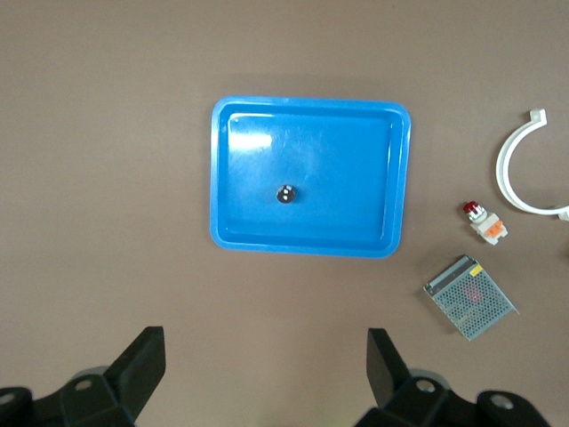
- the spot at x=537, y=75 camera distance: 572 millimeters
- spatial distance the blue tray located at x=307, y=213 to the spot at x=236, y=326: 259 millimeters
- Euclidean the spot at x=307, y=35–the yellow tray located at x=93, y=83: not visible
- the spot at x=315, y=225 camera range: 627 millimeters
